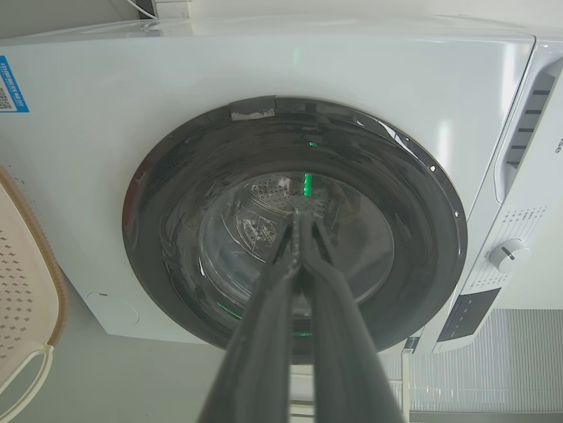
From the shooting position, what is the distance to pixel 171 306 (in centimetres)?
49.3

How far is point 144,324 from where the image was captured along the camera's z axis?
25.58 inches

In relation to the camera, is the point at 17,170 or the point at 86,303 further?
the point at 86,303

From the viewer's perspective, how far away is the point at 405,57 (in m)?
0.271

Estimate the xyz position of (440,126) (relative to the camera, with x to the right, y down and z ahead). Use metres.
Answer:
(0.179, -0.096, 0.305)

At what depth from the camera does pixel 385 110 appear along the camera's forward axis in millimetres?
300

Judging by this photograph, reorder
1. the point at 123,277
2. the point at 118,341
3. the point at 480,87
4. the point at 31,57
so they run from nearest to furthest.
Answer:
the point at 480,87 → the point at 31,57 → the point at 123,277 → the point at 118,341

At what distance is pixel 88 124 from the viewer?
381mm

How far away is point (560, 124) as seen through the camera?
297 millimetres

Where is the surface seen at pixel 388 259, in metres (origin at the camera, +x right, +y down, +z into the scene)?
(0.164, 0.073, 0.431)

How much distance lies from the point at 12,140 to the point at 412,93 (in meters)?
0.534

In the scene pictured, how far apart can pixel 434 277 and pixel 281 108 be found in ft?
1.067

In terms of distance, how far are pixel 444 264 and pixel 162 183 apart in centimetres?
39.8

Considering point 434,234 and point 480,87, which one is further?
point 434,234

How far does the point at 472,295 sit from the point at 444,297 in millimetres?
138

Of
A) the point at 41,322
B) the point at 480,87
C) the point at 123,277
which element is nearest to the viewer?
the point at 480,87

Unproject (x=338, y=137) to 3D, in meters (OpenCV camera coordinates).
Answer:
(0.062, -0.082, 0.310)

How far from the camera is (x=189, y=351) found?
1.063 metres

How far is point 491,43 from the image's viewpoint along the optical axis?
0.826 ft

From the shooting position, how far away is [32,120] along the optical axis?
0.393 m

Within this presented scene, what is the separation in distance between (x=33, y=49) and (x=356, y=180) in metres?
0.409

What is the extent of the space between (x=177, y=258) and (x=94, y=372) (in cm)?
44.8

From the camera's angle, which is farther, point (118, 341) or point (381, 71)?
point (118, 341)
